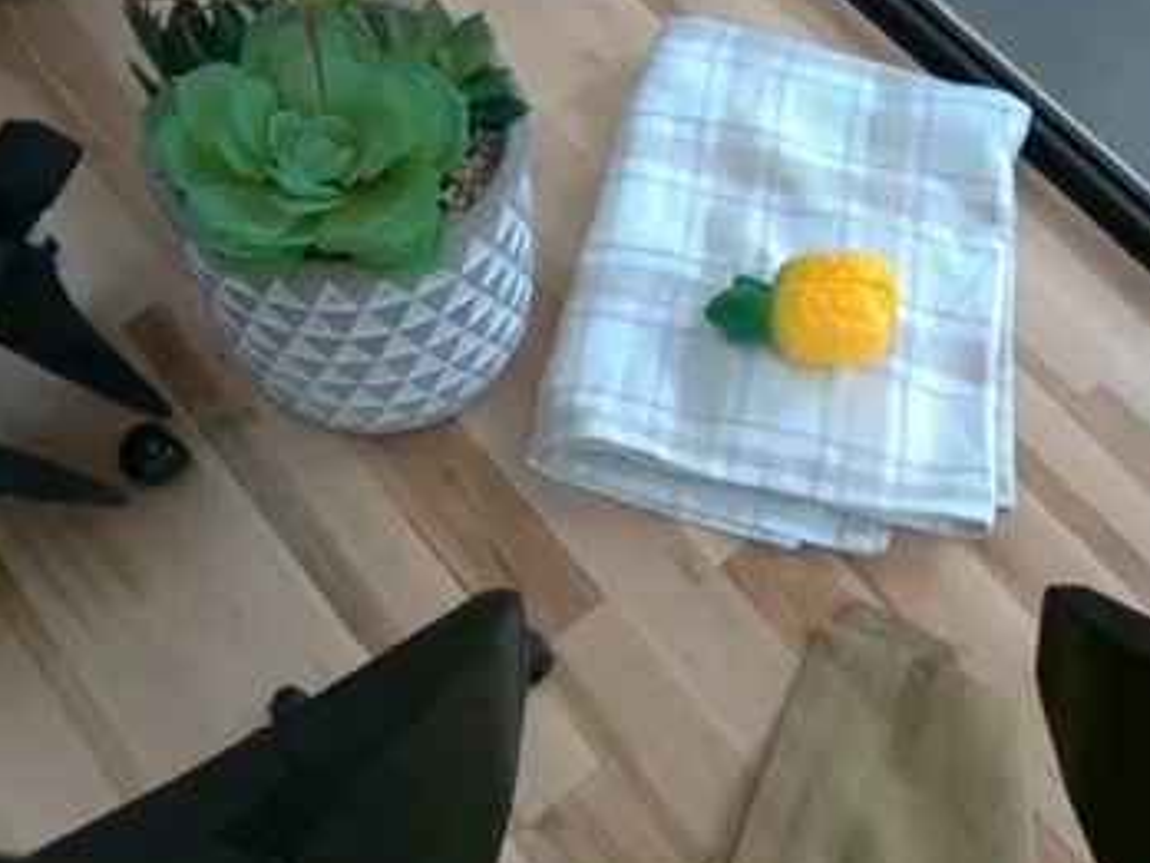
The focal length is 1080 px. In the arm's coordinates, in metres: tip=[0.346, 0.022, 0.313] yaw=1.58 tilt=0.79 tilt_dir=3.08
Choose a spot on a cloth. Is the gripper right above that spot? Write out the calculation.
Cloth: at (794, 150)
Where the gripper would land: (664, 855)
Error right in the image ≈ 0.059 m
Error up in the image ≈ 0.317 m
Image right, in the arm's axes = (cos(yaw), sin(yaw)) = (cos(1.58), sin(1.58)) = (-0.009, 1.000)
Image up, in the arm's axes = (-sin(yaw), cos(yaw)) = (-1.000, -0.009)
Move = error right * image right + error up * image up = 0.059 * (-0.009, 1.000) + 0.317 * (-1.000, -0.009) = (-0.318, 0.056) m
New position = tip + move = (0.346, 0.022) + (-0.318, 0.056) = (0.028, 0.078) m
Distance to move = sqrt((-0.318)^2 + 0.056^2) = 0.323 m
Lined up (within 0.02 m)? 0.323 >= 0.02, so no
